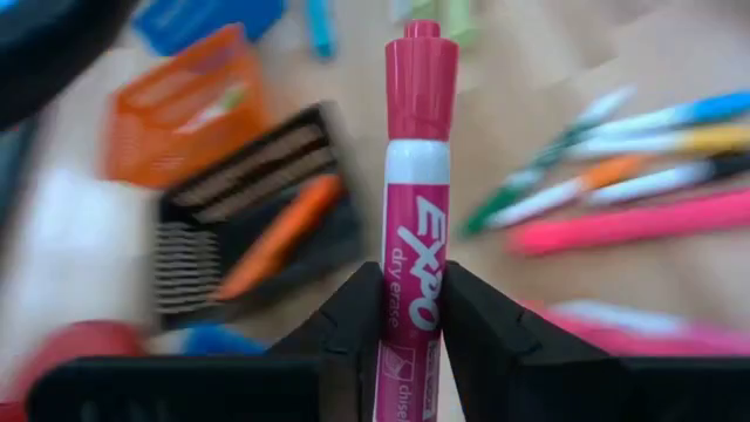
With the gripper held still, toward which side of the image should the orange marker near column 279, row 235 be moved to come in line with it? -> Right.
How should the orange marker near column 279, row 235 be displaced, using the camera's left/right, up/down and forward/back directions, so that it sits where the pink marker near column 415, row 201 is? [centimetres] -> Right by 7.9 cm, up by 1.8 cm, back by 18.1 cm.
